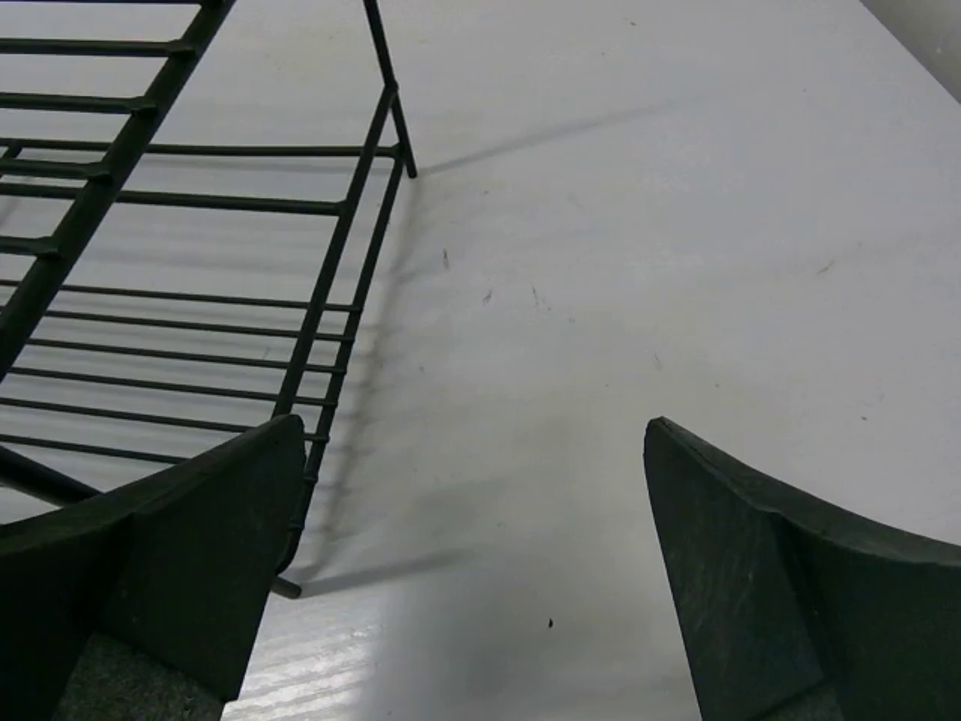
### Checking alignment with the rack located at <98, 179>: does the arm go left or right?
left

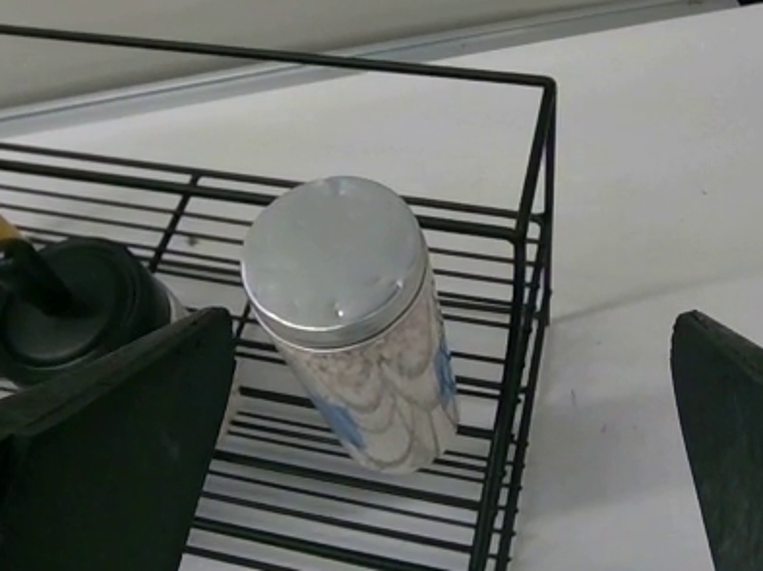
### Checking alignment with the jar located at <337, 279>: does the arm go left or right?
left

